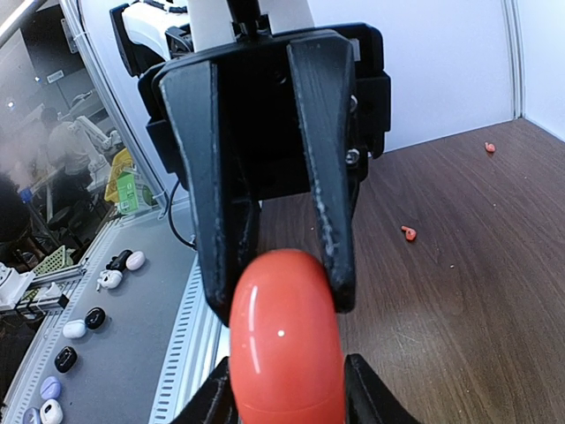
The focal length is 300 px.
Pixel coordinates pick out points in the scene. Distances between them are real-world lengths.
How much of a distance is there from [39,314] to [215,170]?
34.31 inches

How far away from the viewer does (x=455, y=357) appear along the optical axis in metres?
0.256

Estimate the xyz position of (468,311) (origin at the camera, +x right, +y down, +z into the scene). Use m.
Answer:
(0.212, 0.118, 0.292)

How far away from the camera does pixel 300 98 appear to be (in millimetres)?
76

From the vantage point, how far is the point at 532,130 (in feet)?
1.734

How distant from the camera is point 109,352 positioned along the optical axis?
41.0 cm

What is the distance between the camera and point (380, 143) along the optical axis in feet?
0.440

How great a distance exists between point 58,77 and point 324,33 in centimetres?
87.7

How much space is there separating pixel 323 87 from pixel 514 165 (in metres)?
0.577

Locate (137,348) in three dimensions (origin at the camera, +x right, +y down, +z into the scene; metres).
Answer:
(-0.240, 0.222, 0.405)

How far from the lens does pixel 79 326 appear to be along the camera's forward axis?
1.489 ft

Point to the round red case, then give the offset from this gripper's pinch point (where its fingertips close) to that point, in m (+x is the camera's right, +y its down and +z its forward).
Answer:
(282, 344), offset (-0.002, -0.029, -0.038)

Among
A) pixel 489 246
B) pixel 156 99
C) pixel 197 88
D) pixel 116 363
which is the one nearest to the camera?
pixel 197 88

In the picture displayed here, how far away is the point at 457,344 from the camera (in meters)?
0.267

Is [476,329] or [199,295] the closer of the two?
[476,329]

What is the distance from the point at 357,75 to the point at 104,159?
1.380m

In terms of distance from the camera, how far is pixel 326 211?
61mm

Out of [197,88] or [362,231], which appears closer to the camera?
[197,88]
